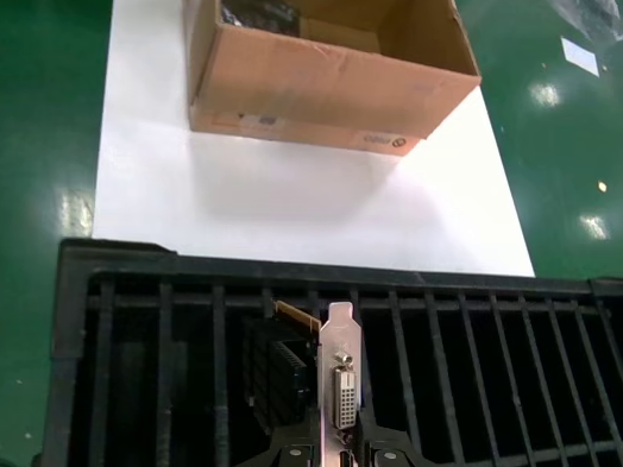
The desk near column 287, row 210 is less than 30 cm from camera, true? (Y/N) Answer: N
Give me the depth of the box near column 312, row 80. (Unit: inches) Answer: 19.6 in
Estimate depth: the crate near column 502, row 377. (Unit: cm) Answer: 43.4 cm
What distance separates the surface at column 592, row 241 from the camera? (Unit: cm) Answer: 195.2 cm
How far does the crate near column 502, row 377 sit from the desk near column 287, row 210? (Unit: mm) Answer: 293 mm
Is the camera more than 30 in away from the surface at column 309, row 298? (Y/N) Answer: N
